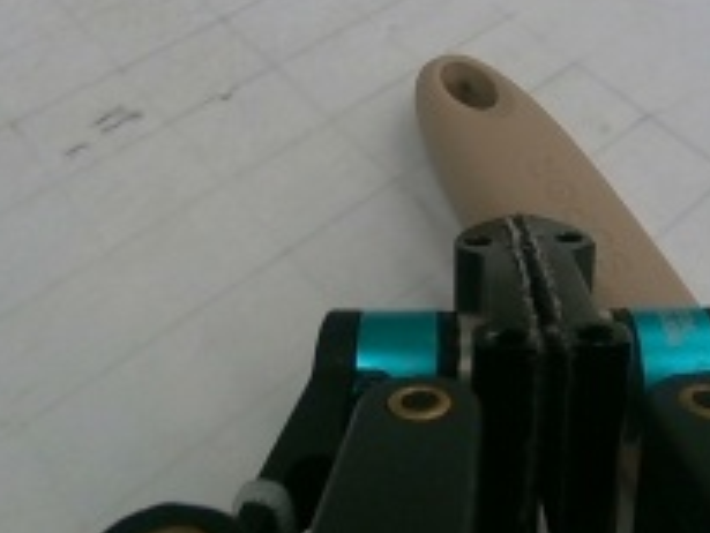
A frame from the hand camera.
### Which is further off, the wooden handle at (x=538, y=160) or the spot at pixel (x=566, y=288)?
wooden handle at (x=538, y=160)

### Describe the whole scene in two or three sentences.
A black gripper with teal cylindrical parts and brass-coloured rings reaches in from the bottom of the view, with its two fingers close together. Beyond the fingertips is a smooth tan object with a rounded end and a hole in it, running off the right side. The surface beneath is pale grey with faint grid lines and a few dark marks.

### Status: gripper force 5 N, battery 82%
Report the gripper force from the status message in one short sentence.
The gripper force is 5 N.

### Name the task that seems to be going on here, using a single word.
Grasping

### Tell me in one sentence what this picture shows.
A black and teal robot gripper is in front of a tan, handle-like object with a hole near its rounded end, on a pale surface with faint lines.

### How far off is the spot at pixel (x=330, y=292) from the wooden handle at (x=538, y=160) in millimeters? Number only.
40

